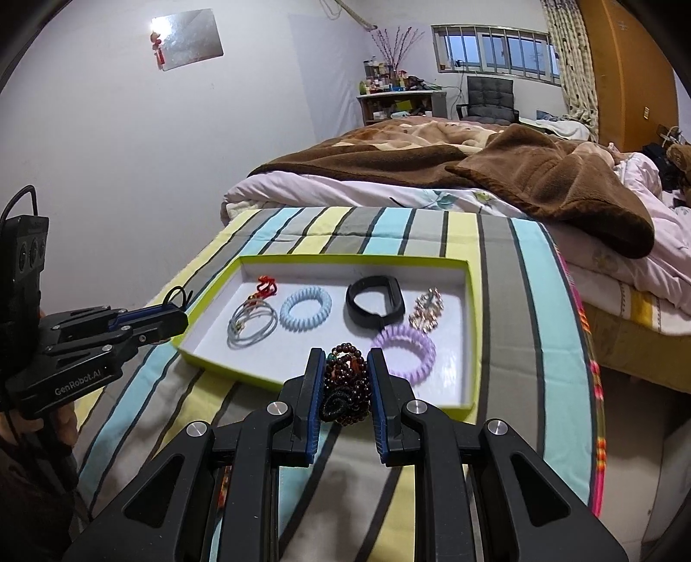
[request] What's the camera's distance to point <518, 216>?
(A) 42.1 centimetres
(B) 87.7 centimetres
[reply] A
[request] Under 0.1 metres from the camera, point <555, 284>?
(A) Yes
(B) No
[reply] B
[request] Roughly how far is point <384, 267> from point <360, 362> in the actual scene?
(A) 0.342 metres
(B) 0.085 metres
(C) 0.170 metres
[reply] C
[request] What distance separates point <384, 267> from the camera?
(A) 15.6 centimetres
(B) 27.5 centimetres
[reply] B
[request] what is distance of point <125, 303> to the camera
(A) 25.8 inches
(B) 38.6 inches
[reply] B
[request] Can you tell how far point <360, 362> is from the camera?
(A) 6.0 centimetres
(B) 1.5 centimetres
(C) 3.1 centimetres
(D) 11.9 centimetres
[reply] D
